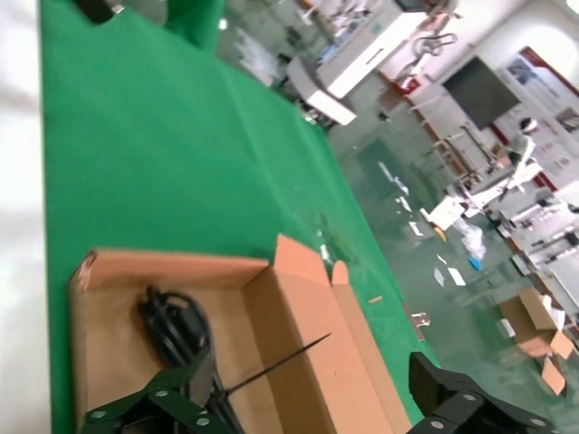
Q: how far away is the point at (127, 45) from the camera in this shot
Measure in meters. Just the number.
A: 0.503
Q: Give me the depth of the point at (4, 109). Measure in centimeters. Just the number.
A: 31.2
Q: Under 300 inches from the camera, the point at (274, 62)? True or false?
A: true
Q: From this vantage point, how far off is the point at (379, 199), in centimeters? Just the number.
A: 326.9
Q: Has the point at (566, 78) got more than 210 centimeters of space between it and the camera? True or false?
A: true
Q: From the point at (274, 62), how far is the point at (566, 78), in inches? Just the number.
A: 183.8
